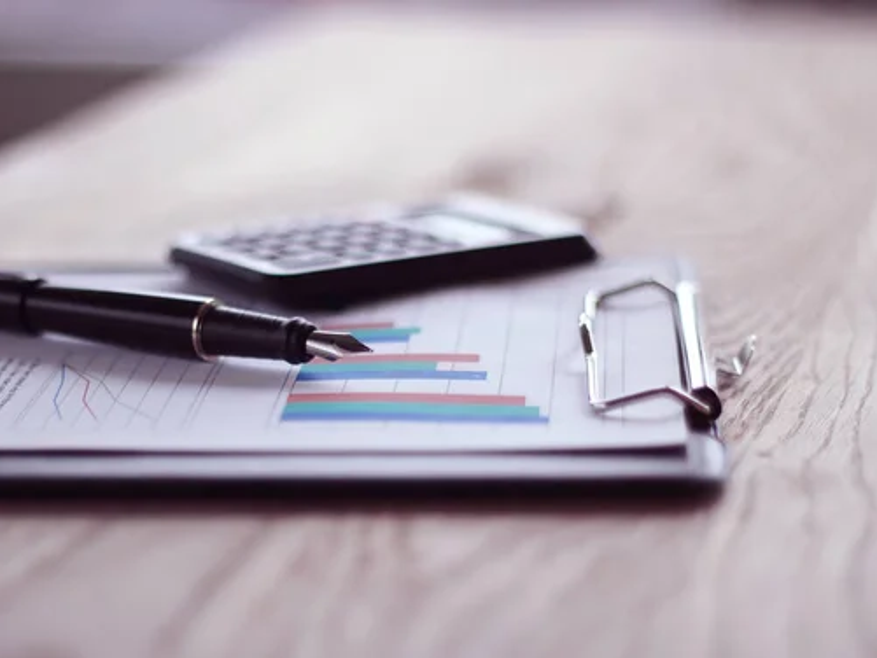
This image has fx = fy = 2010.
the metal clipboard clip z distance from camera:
50.1 cm.
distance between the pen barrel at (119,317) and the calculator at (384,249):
10.3 cm.
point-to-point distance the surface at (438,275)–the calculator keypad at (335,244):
3.7 cm.
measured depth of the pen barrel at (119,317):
51.0 cm.
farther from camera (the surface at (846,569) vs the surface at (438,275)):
The surface at (438,275).
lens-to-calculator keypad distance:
59.3 cm.
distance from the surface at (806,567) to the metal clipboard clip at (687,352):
9.8 cm.
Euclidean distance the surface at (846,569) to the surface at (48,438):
18.1 cm.
